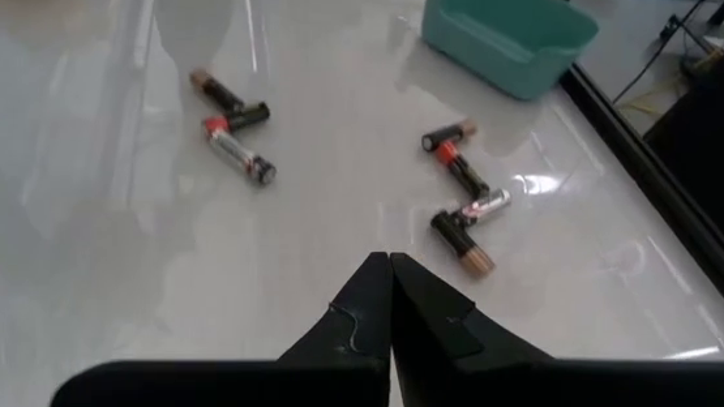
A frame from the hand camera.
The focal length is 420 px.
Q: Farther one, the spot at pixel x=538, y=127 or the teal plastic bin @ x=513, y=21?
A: The teal plastic bin @ x=513, y=21
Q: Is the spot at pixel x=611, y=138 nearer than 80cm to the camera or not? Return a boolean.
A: True
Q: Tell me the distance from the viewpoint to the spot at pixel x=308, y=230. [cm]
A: 26.3cm
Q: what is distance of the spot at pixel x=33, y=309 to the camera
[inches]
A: 7.9in
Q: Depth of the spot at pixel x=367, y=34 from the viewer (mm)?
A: 420mm
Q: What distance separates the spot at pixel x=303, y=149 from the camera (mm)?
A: 305mm
